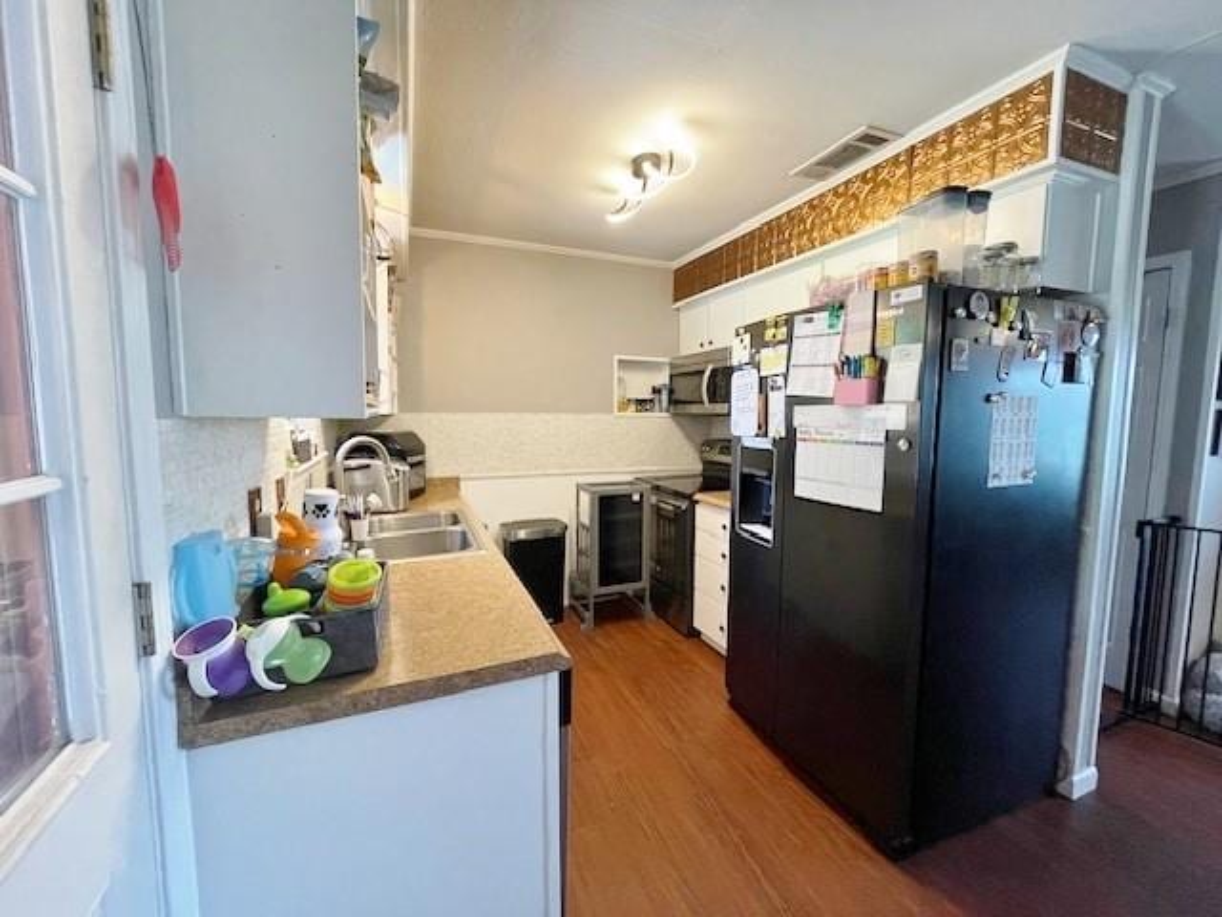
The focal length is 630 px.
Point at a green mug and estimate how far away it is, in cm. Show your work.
Pixel: (285, 652)
Edges: (247, 648), (329, 658)
Size in the image = √((329 - 247)² + (658 - 648)²) = 83 px
Physical size ≈ 15.3 cm
Distance = focal length × physical size / size in the image = 630 × 15.3 / 83 = 116.1 cm
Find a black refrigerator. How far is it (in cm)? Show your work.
Pixel: (934, 575)
Edges: (865, 831), (1007, 300)
Size in the image = √((1007 - 865)² + (831 - 300)²) = 550 px
Physical size ≈ 167.9 cm
Distance = focal length × physical size / size in the image = 630 × 167.9 / 550 = 192.3 cm
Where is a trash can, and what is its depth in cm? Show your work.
Pixel: (539, 560)
Edges: (524, 520), (560, 621)
Size in the image = √((560 - 524)² + (621 - 520)²) = 107 px
Physical size ≈ 60.0 cm
Distance = focal length × physical size / size in the image = 630 × 60.0 / 107 = 353.3 cm
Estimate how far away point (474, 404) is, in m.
3.647
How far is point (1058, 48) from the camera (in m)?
1.838
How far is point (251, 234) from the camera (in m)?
1.138
